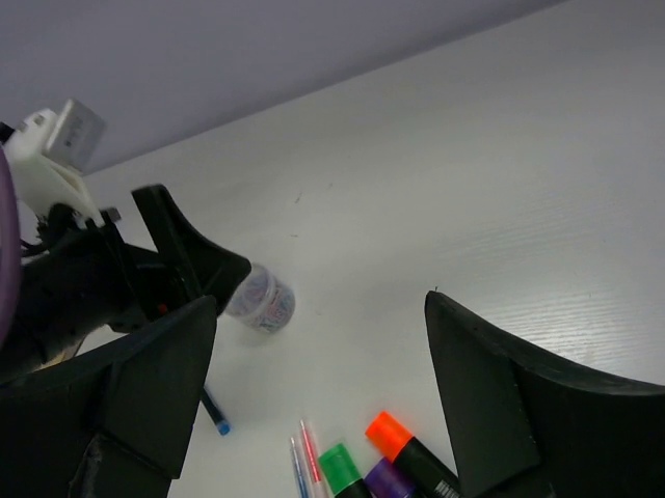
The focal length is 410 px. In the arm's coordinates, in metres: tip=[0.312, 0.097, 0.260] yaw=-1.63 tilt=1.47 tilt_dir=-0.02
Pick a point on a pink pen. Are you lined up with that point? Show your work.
Pink pen: at (317, 477)
Where the gripper would land, going straight down: (442, 425)
Offset right in the image: about -0.108 m
Offset up in the image: about -0.033 m
Image right, in the arm's axes = (cos(yaw), sin(yaw)) = (cos(-1.63), sin(-1.63)) = (-0.059, -0.998)
Image up, in the arm's axes = (-sin(yaw), cos(yaw)) = (0.998, -0.059)
Move = offset right * image right + offset up * image up = -0.108 * (-0.059, -0.998) + (-0.033) * (0.998, -0.059) = (-0.027, 0.110) m
Goal = tip + move = (0.312, 0.097) + (-0.027, 0.110) = (0.285, 0.207) m
Distance to move = sqrt((-0.027)^2 + 0.110^2) = 0.113 m
Lined up (within 0.02 m)? 0.113 >= 0.02, so no
